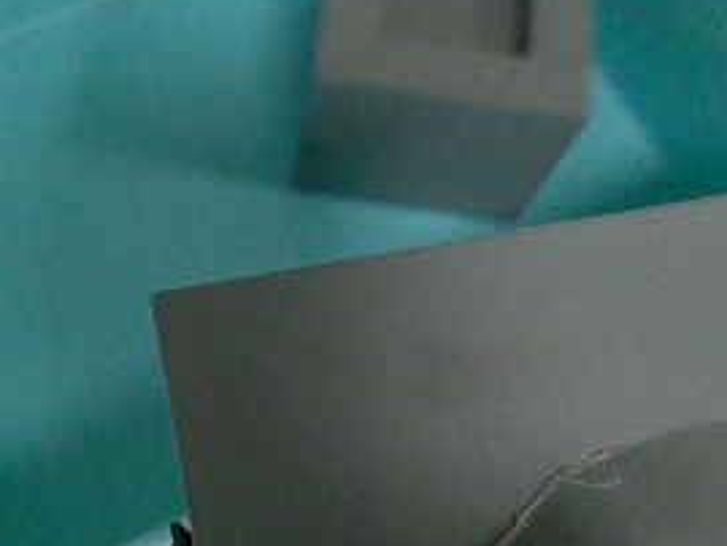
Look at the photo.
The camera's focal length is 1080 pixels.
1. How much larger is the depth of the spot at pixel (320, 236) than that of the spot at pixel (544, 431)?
0.313 m
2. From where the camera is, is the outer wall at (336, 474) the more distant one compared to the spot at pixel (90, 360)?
no
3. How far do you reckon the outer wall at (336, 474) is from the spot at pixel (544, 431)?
0.018 m
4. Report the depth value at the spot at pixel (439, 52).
0.352 m
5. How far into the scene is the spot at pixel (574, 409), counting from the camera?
0.095 m
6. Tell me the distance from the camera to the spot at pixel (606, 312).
0.097 m
